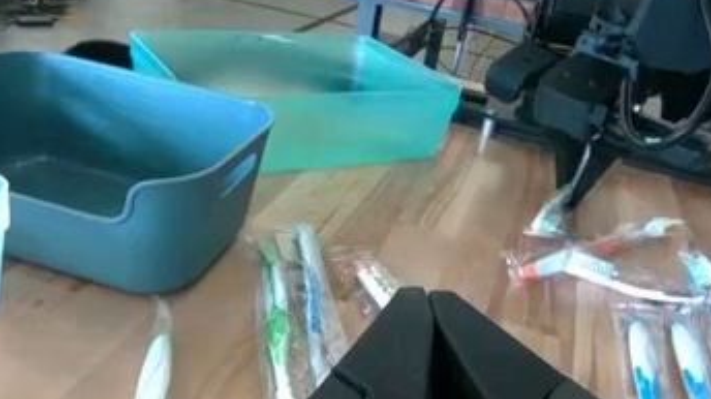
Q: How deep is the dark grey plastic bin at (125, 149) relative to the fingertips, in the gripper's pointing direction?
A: 36.9 cm
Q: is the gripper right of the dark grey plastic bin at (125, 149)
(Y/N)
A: Y
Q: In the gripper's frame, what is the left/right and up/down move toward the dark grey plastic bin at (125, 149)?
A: left by 18.1 cm, then down by 6.4 cm
